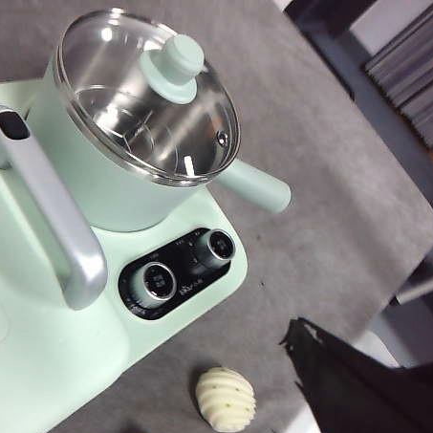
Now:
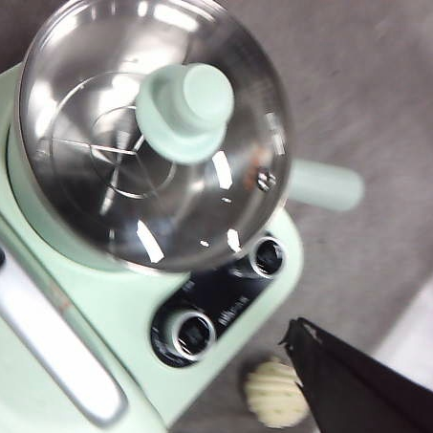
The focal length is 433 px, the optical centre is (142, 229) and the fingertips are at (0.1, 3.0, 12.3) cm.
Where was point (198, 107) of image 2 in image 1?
[185, 52]
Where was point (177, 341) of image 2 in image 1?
[144, 283]
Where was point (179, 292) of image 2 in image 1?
[145, 257]
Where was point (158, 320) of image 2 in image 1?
[126, 273]
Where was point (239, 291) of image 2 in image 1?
[195, 274]
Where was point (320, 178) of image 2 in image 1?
[255, 178]
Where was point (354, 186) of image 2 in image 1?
[282, 190]
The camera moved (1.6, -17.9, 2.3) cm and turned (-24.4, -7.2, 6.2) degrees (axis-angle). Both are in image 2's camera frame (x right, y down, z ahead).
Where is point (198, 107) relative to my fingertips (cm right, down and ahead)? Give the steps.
Same point in image 1: (185, 52)
Lens distortion: small
Corrected for the turn = (185, 52) rotated by (24.4, 7.2, -6.2) degrees = (228, -247)
Shift in y = -247 - 107 = -354 px
Pixels from centre = -247 - 229 = -476 px
Depth = (focal length · move down - pixels from centre · move ahead) / shift = (433 · (-17.9) - (-476) · 2.3) / (-354) = (-7750.7 - (-1094.8)) / (-354) = -6655.9 / (-354) = 18.8 cm
Right of the camera = (x - centre x) · depth / focal length = (198 - 142) · 18.8 / 433 = 2.4 cm
Down from the camera = (y - centre y) · depth / focal length = (107 - 229) · 18.8 / 433 = -5.3 cm
From the fingertips = (right, down, depth) - fingertips = (2.4, -5.3, 18.8) - (0.1, 3.0, 12.3) = (2.3, -8.3, 6.5) cm
Between the fingers? no
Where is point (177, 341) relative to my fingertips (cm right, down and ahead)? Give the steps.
Same point in image 1: (144, 283)
Lens distortion: small
Corrected for the turn = (144, 283) rotated by (24.4, 7.2, -6.2) degrees = (196, 90)
Shift in y = 90 - 341 = -251 px
Pixels from centre = 90 - 229 = -139 px
Depth = (focal length · move down - pixels from centre · move ahead) / shift = (433 · (-17.9) - (-139) · 2.3) / (-251) = (-7750.7 - (-319.7)) / (-251) = -7431 / (-251) = 29.6 cm
Right of the camera = (x - centre x) · depth / focal length = (177 - 142) · 29.6 / 433 = 2.4 cm
Down from the camera = (y - centre y) · depth / focal length = (341 - 229) · 29.6 / 433 = 7.7 cm
From the fingertips = (right, down, depth) - fingertips = (2.4, 7.7, 29.6) - (0.1, 3.0, 12.3) = (2.3, 4.7, 17.3) cm
Between the fingers? no
